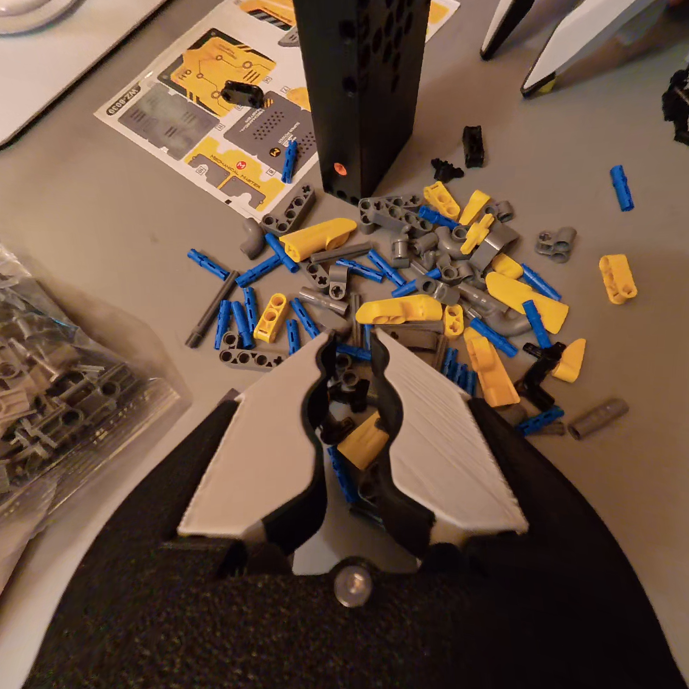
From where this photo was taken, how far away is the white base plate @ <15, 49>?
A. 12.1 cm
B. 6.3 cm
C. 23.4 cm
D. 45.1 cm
C.
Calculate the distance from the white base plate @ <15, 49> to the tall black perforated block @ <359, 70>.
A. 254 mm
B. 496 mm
A.
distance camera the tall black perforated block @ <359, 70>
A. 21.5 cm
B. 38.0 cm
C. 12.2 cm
C.
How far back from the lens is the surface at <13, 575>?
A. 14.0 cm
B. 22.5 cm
A.
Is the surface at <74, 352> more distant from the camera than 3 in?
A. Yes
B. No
A.
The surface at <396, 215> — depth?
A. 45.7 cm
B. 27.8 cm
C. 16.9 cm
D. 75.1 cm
C.
